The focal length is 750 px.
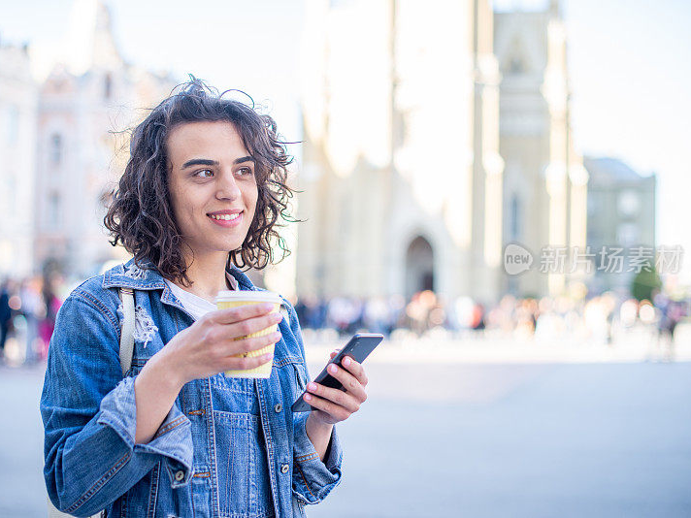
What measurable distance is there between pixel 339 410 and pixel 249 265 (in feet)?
2.32

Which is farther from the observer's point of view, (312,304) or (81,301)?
(312,304)

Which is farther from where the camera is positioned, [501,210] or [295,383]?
[501,210]

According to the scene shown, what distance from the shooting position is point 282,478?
2026mm

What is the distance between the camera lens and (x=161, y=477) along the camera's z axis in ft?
5.99

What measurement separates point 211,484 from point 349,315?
2542cm

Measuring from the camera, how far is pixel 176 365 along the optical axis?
1.64m

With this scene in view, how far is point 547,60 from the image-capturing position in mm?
41786

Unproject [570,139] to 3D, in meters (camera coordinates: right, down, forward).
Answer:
(12.43, -6.63, 41.97)

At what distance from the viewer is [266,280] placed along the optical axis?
43638mm

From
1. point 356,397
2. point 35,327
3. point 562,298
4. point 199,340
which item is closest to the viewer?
point 199,340

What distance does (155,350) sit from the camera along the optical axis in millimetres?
1867

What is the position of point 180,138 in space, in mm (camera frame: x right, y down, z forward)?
(-449, -328, 2037)

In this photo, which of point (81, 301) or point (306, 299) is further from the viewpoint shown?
point (306, 299)

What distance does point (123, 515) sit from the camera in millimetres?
1832

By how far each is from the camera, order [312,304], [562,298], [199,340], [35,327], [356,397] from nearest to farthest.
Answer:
1. [199,340]
2. [356,397]
3. [35,327]
4. [312,304]
5. [562,298]

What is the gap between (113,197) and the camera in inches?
89.1

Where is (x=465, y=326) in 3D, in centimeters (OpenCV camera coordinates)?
(484, 272, 3055)

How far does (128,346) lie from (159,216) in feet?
1.26

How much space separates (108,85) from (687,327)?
119 feet

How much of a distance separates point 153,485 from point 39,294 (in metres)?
13.9

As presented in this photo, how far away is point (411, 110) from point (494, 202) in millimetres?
6353

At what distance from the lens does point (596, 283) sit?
2025 inches
